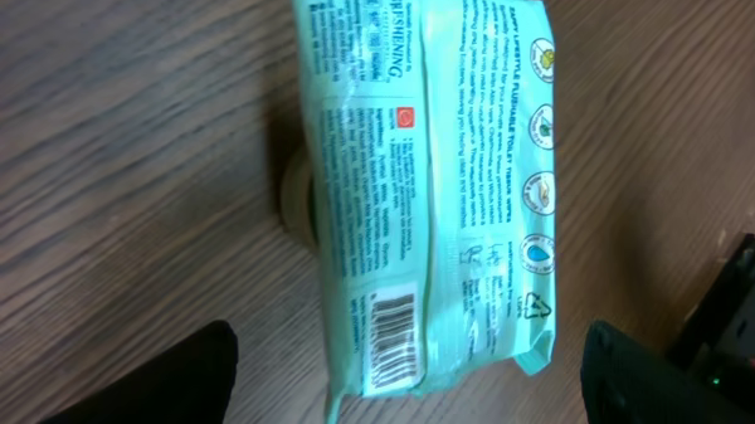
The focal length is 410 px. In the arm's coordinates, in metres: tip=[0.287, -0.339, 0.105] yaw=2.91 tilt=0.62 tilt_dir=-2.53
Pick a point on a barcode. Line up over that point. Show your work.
Barcode: at (393, 354)
Where the gripper would land: (382, 329)
Error right in the picture ~ 0.003 m
Error up in the picture ~ -0.008 m
Picture right, in the arm's axes = (cos(yaw), sin(yaw)) = (cos(2.91), sin(2.91)) = (-0.973, 0.230)
Picture up, in the arm's axes = (-sin(yaw), cos(yaw)) = (-0.230, -0.973)
Move = error right * picture right + error up * picture up = 0.003 * (-0.973, 0.230) + (-0.008) * (-0.230, -0.973) = (-0.001, 0.008) m
Target = tip + move = (0.287, -0.339) + (-0.001, 0.008) = (0.286, -0.331) m
Length of the move = sqrt((-0.001)**2 + 0.008**2) = 0.008 m
Lined up to begin with (within 0.02 m)? 0.008 < 0.02, so yes
